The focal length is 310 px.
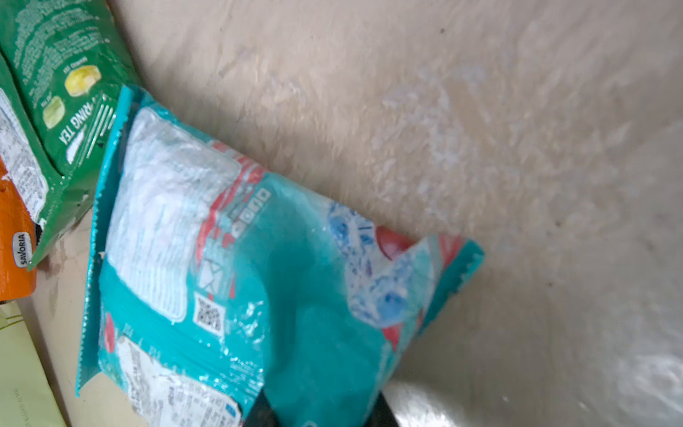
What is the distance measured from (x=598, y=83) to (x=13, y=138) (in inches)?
9.95

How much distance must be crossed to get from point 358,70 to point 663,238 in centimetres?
8.4

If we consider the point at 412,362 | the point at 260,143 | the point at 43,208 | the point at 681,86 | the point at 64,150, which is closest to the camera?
the point at 681,86

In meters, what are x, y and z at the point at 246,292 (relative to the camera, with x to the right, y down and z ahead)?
(-0.025, 0.019, 0.078)

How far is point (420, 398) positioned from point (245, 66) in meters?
0.126

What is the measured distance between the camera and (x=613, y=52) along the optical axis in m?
0.073

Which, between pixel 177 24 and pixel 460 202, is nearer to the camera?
pixel 460 202

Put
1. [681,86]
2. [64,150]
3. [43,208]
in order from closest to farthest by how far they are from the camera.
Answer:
[681,86]
[64,150]
[43,208]

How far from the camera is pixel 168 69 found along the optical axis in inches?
5.52

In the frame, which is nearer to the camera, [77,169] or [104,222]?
[104,222]

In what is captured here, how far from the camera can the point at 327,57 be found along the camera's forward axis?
0.103 metres

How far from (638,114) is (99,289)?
0.177 metres

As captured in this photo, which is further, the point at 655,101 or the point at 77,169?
the point at 77,169

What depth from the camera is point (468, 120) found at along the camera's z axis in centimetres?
8.7

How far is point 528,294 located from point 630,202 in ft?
0.095

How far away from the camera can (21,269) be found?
8.03 inches

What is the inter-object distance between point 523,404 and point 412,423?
0.033 meters

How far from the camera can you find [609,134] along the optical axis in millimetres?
74

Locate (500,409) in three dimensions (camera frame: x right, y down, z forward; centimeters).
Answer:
(4.4, 5.1, 8.8)

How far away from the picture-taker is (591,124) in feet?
0.248

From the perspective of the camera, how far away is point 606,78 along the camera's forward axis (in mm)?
74

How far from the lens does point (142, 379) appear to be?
0.343 feet

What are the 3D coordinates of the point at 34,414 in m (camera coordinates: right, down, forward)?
(-0.252, 0.154, 0.232)
